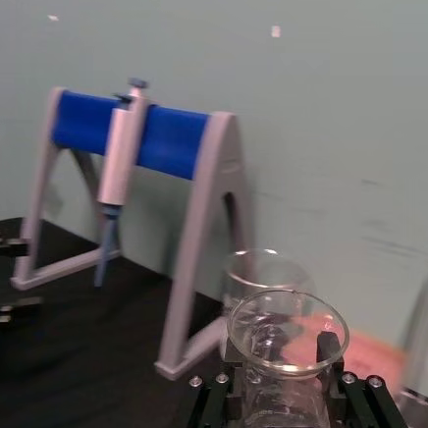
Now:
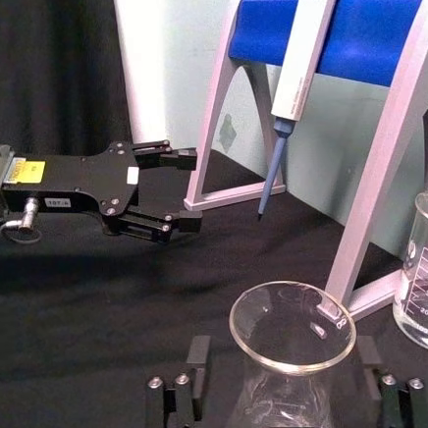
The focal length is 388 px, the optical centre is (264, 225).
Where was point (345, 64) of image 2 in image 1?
[159, 160]
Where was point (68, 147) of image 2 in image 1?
out of view
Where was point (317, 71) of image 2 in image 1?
[137, 164]
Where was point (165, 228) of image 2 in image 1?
[2, 319]
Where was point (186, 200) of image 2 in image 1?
[18, 279]
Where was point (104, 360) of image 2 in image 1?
out of view
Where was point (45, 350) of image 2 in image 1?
out of view
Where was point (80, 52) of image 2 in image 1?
out of view
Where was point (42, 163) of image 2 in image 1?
out of view
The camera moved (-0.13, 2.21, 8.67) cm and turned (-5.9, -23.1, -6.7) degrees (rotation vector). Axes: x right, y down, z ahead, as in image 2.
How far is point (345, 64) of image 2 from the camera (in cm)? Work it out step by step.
Same point in image 1: (159, 160)
Lens distortion: small
Without the rotation = (159, 160) rotated by (5.9, 23.1, 6.7) degrees = (328, 117)
Disparity in y = 117 - 64 = 53 px
Pixels from centre = 117 - 225 = -108 px
Depth = (focal length · move down - pixels from centre · move ahead) / disparity = (388 · 2.21 - (-108) · 8.67) / 53 = (857.48 - (-936.36)) / 53 = 1793.84 / 53 = 33.8 cm
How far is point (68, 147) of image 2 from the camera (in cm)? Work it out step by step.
Same point in image 1: out of view, so can't triangulate
Estimated depth ≈ 90.7 cm
